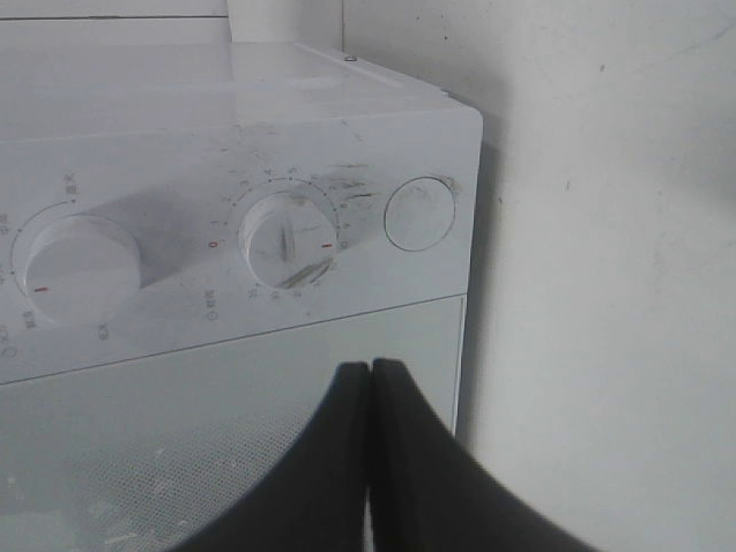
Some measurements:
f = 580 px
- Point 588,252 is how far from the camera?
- approximately 22.5cm
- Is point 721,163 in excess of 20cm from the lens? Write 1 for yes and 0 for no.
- 0
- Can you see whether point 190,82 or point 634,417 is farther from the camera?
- point 190,82
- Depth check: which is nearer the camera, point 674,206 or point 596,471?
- point 674,206
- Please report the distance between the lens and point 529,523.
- approximately 6.6cm
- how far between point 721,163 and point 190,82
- approximately 23.5cm
